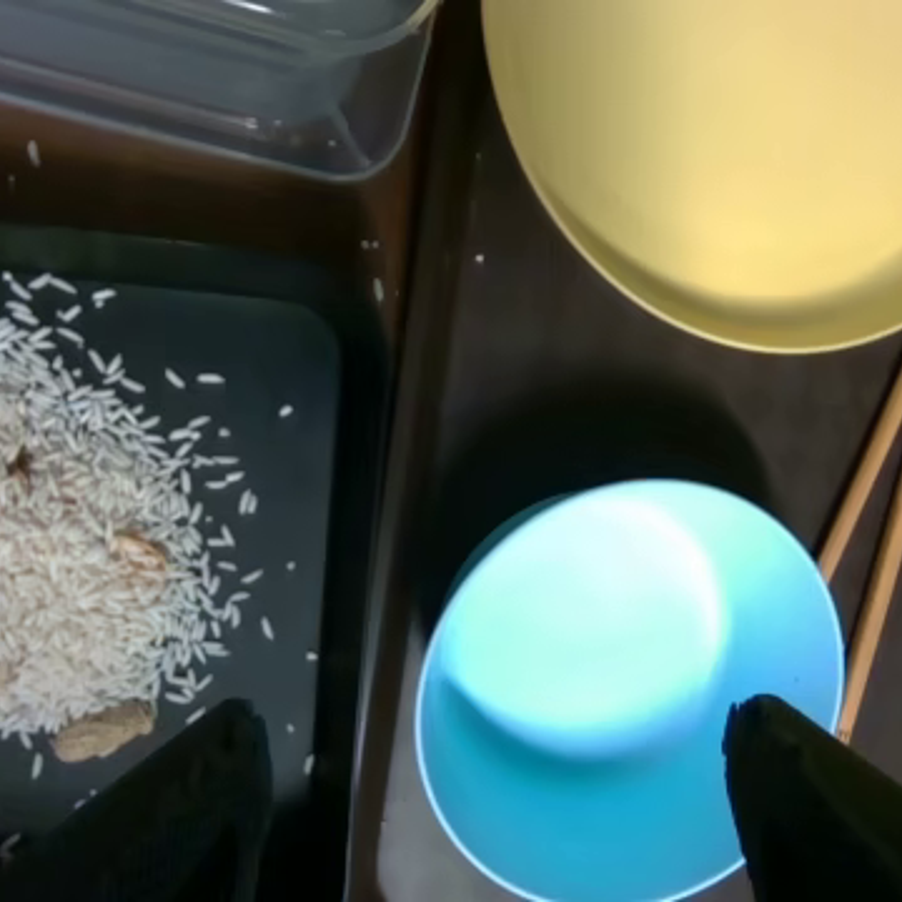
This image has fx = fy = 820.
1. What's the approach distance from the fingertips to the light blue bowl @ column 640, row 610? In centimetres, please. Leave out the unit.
14.0
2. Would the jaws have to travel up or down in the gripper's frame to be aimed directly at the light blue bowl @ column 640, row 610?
down
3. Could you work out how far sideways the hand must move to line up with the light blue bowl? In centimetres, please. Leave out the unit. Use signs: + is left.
-4.8
